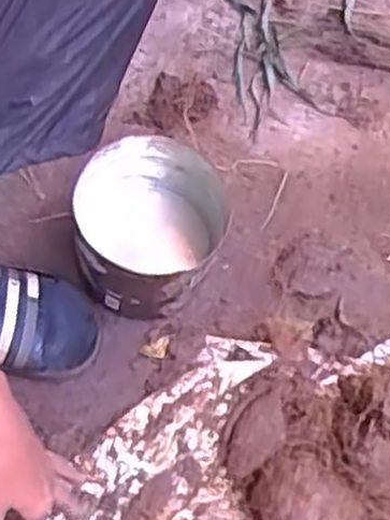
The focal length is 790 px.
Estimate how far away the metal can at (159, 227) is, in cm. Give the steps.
Edge pixels: (149, 135), (149, 320)
Real size ≈ 19.5 cm
Size in pixels = 320 - 135 = 185 px
Distance from the camera = focal length · real size / size in pixels = 790 · 19.5 / 185 = 83.3 cm
